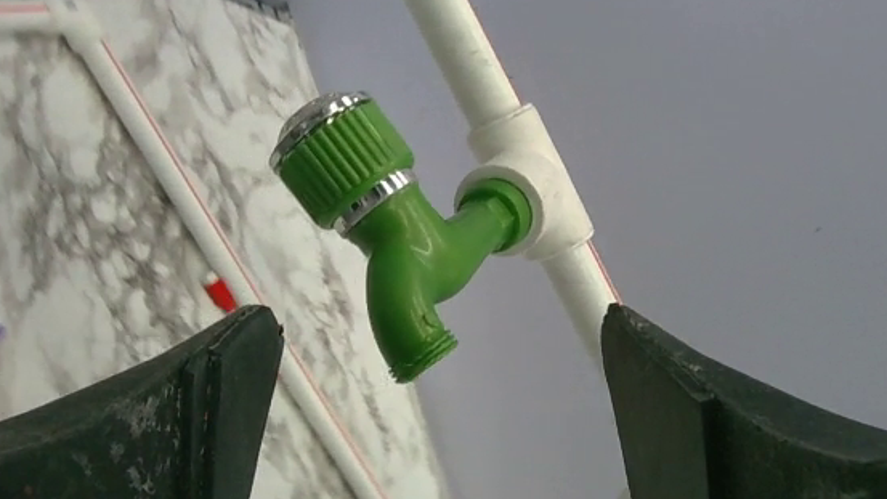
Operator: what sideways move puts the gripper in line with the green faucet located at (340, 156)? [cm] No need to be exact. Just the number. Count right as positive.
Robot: -3
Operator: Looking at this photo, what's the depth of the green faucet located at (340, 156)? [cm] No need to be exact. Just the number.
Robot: 18
